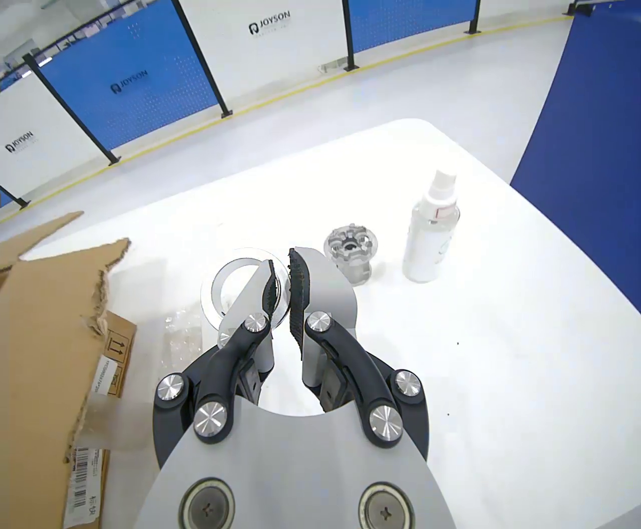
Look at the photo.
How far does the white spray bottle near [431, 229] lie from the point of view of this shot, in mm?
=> Somewhere near 208 millimetres.
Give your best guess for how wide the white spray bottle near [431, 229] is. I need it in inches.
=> 1.5 inches or so.
